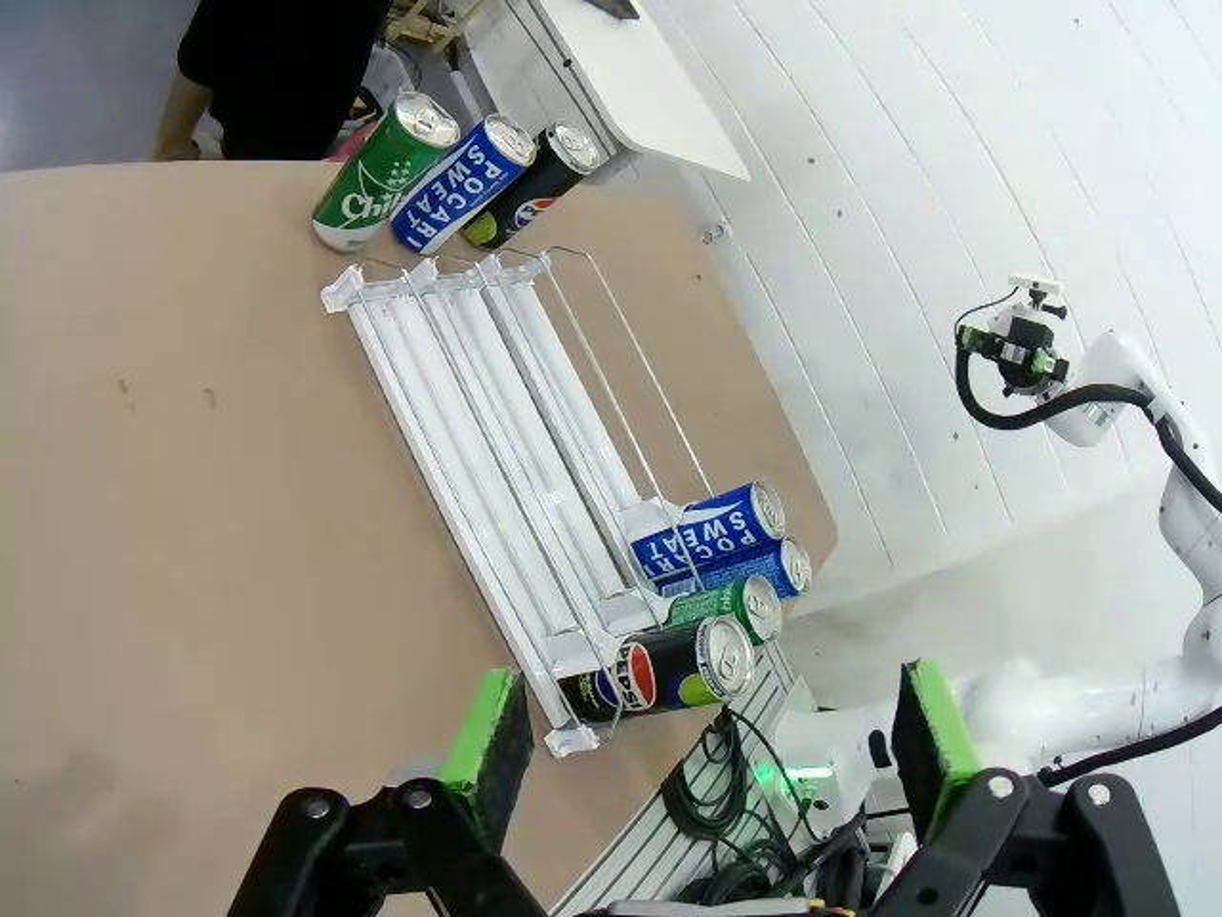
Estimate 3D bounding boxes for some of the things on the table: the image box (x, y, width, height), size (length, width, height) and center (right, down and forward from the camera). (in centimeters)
- white wire can rack: [323, 248, 389, 509], [38.5, 25.9, 4.1], [-4.7, 0.3, 56.2] cm

